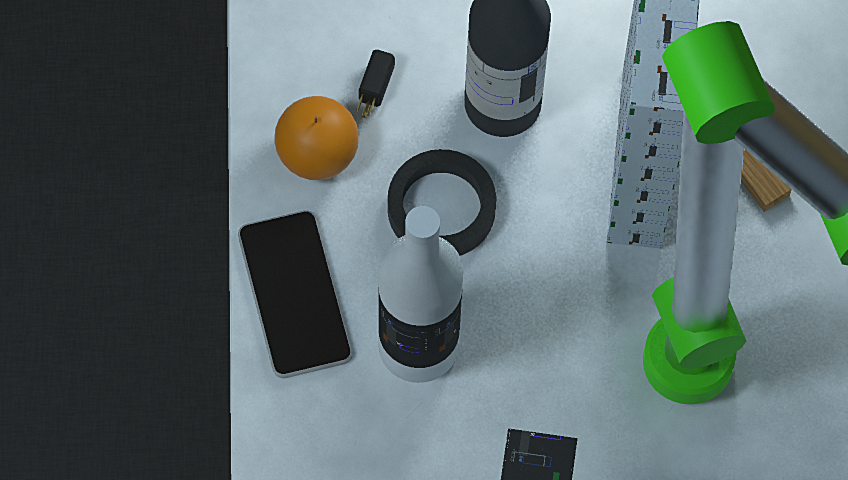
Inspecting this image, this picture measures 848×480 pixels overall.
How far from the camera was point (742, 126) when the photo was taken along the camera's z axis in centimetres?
253.8

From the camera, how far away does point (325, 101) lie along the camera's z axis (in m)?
3.167

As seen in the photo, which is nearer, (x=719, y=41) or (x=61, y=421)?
(x=719, y=41)

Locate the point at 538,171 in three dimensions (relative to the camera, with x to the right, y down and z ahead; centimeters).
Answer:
(11.1, -6.6, 321.5)

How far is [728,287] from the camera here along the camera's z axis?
2926 millimetres

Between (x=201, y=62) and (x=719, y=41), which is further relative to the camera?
(x=201, y=62)

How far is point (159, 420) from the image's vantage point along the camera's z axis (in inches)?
159.00

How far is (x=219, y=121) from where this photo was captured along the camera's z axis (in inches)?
165.09

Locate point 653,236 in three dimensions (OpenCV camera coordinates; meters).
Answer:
(0.219, -0.003, 3.160)

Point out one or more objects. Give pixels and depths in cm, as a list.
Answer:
- plug (375,80): 321.7 cm
- box (648,125): 293.1 cm

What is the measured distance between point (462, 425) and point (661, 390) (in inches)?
7.47

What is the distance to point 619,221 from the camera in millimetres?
3135

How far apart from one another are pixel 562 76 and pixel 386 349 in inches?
13.93

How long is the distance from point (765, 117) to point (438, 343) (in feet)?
1.951

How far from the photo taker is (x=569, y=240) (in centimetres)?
318.8

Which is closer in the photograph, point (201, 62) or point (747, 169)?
point (747, 169)

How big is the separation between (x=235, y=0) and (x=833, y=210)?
875 mm

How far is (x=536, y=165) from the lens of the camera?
3218 millimetres
